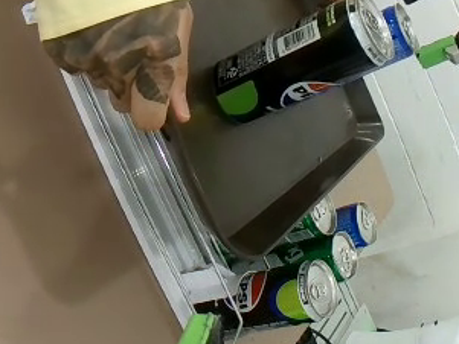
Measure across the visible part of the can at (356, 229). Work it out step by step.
True size ~ 4.7 cm
Edges: (356, 203), (356, 245)
Size in pixels = 245 - 203 = 42 px
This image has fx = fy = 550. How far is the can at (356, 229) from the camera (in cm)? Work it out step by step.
Distance from the camera = focal length * true size / size in pixels = 550 * 4.7 / 42 = 61.5 cm
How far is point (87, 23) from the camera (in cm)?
30.1
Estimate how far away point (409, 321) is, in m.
2.226
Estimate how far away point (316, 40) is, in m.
0.423
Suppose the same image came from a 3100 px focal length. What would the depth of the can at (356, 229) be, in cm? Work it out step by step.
Distance from the camera = focal length * true size / size in pixels = 3100 * 4.7 / 42 = 346.9 cm
